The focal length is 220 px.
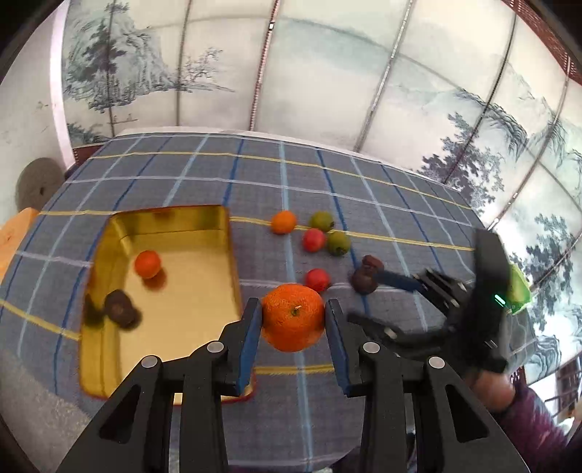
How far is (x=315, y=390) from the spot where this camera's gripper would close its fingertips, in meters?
0.148

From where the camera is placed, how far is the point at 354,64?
66.2cm

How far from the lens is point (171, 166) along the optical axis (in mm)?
412

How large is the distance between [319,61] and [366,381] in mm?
991

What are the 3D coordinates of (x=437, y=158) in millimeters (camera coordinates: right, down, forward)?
(717, -430, 869)

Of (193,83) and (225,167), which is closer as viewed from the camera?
(225,167)

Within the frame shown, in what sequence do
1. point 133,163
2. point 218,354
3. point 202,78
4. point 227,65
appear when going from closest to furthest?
point 218,354 < point 133,163 < point 227,65 < point 202,78

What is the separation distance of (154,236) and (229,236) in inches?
5.00

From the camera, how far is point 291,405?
0.193m

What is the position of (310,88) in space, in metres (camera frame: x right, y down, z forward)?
(0.079, -0.652, 0.760)

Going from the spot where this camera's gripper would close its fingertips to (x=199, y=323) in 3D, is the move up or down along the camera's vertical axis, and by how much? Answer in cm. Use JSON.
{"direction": "down", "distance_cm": 5.3}

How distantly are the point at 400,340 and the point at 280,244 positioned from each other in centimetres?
21.9

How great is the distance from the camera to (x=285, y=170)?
480 mm

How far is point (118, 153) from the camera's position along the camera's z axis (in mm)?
418

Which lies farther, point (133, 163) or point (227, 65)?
point (227, 65)

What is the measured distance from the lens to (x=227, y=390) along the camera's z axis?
0.061m

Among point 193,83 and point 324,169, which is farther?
point 193,83

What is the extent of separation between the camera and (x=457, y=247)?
45.6 cm

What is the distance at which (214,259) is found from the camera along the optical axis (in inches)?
11.47

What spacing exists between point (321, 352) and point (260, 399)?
0.090 metres

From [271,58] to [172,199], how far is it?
743mm

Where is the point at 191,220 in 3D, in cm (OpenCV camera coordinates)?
(-14.3, -3.7, 29.5)

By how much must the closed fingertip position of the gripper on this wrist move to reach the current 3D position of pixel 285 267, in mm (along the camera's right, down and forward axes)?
(-9, -5, 179)

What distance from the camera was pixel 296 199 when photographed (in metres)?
0.418

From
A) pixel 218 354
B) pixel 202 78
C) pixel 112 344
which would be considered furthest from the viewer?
pixel 202 78

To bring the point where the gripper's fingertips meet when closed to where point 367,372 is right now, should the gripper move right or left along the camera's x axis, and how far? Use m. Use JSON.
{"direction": "right", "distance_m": 0.026}

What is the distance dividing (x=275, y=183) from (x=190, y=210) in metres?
0.204
